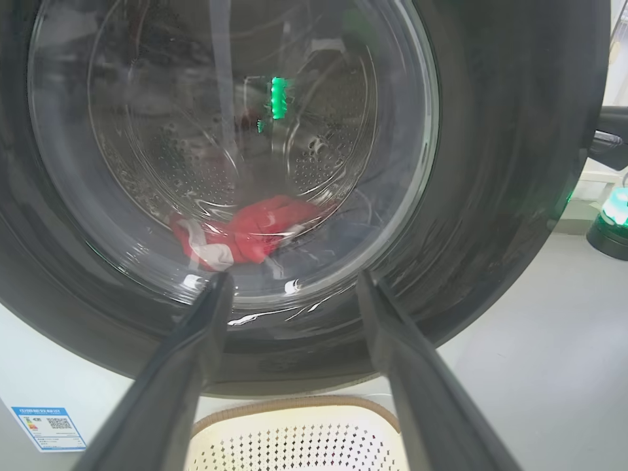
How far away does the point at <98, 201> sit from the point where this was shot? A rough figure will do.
Approximately 11in

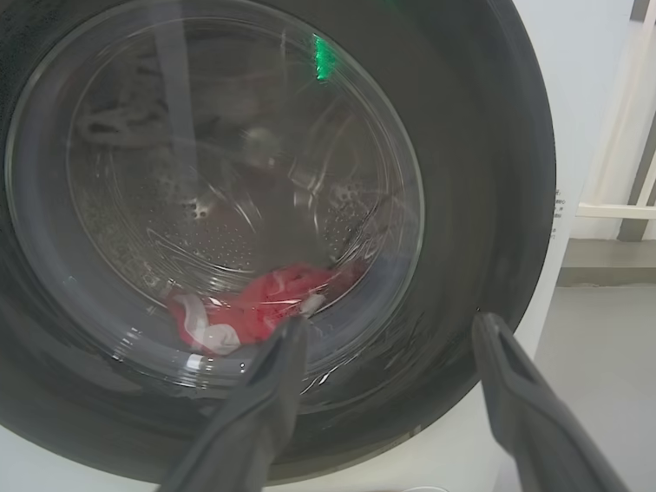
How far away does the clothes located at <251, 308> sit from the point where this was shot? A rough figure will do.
Approximately 17in

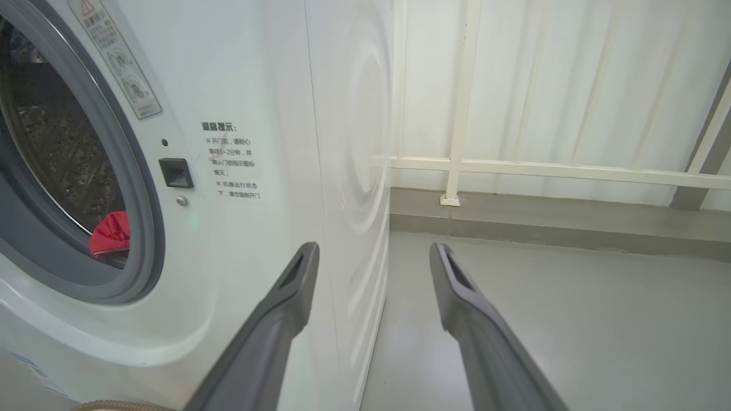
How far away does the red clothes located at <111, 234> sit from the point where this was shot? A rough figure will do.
Approximately 14in

